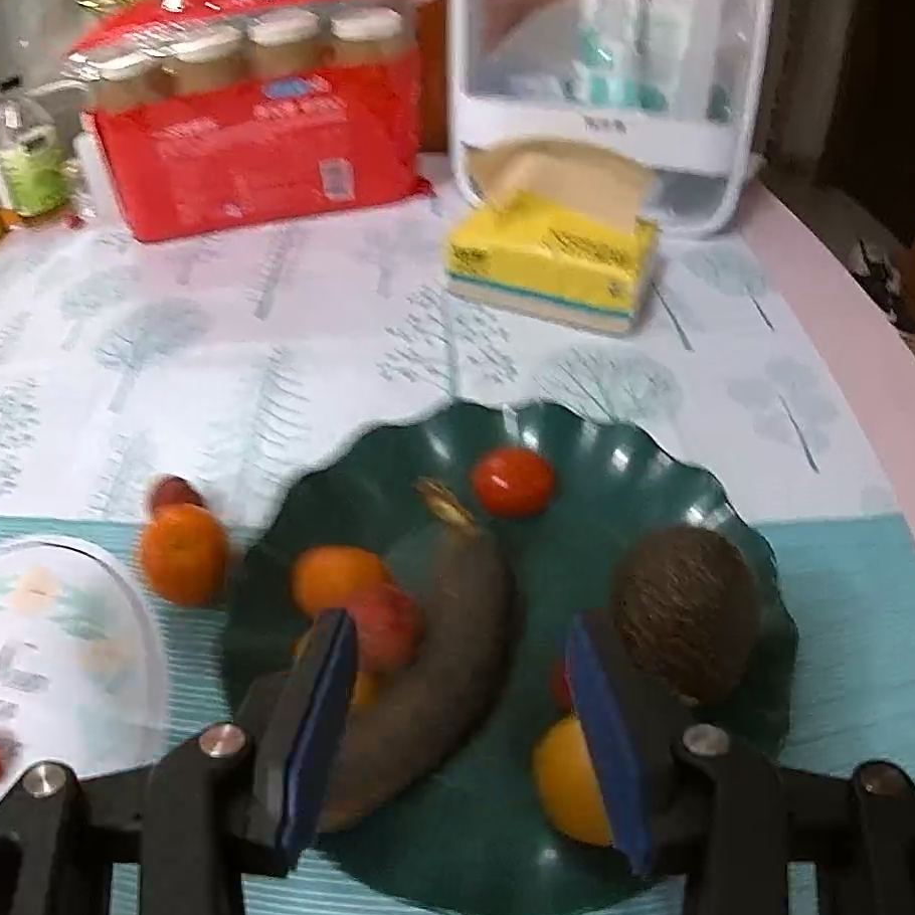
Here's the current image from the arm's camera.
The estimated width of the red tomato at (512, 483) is 4 cm.
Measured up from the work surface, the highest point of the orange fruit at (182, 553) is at 4 cm.
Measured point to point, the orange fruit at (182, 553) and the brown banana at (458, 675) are 13 cm apart.
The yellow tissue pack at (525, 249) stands 8 cm high.
